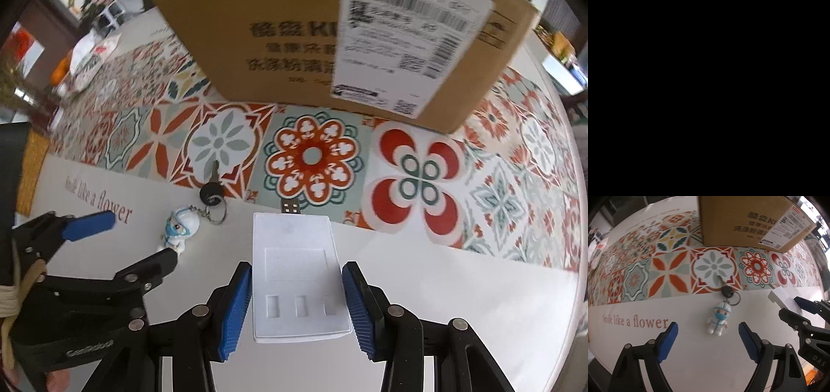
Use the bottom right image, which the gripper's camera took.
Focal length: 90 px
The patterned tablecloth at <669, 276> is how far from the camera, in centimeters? Roughly 16 cm from the viewpoint.
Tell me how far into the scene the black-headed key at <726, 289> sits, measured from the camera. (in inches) 6 in, roughly.
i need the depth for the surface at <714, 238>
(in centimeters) Close to 15 cm.
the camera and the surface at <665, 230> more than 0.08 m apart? yep
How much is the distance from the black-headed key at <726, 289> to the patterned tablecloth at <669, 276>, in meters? Straight line: 0.11 m.
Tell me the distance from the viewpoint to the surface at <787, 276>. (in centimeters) About 17 cm.
